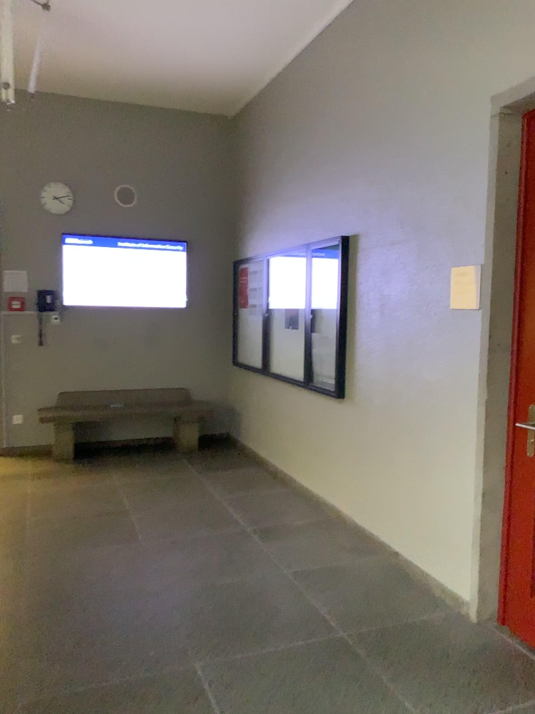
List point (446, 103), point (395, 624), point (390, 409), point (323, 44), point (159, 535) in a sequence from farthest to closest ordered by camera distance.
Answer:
point (323, 44), point (159, 535), point (390, 409), point (446, 103), point (395, 624)

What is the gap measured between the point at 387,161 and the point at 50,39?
2.41m

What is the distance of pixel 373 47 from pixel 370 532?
9.99ft

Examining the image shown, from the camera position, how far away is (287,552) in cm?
361

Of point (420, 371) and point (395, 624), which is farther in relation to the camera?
point (420, 371)

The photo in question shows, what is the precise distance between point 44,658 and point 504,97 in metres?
3.10

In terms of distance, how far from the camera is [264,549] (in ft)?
12.0

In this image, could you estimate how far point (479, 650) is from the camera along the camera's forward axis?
2617mm

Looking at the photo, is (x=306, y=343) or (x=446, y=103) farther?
(x=306, y=343)

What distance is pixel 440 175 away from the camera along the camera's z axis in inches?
121

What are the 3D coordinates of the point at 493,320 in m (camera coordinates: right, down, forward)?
(1.04, -0.13, 2.71)

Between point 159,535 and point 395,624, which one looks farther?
point 159,535

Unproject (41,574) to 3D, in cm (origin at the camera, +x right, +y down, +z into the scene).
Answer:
(-124, 124, 326)

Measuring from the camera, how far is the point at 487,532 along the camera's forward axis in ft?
9.13

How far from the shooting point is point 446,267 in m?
3.05

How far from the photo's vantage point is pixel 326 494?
4.36 meters

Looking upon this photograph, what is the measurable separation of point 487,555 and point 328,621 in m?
0.82

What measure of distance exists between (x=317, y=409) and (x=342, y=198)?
1.57 metres

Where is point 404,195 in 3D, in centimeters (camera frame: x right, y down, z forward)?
(79, -88, 339)

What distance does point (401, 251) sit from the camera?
343cm

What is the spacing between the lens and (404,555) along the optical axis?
3412 mm

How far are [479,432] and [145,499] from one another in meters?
2.70

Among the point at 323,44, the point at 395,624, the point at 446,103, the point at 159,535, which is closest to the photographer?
the point at 395,624
